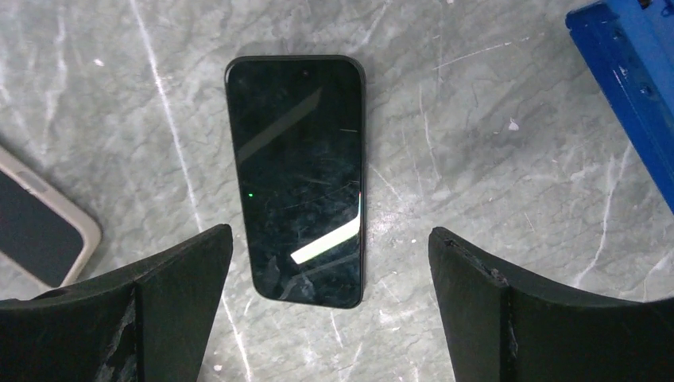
Can you tell whether the phone at [296, 95] is broader than 10 cm?
A: Yes
B: No

B

Depth check: which is nearer the camera, the beige case or the phone at [296, 95]?
A: the phone
B: the beige case

A

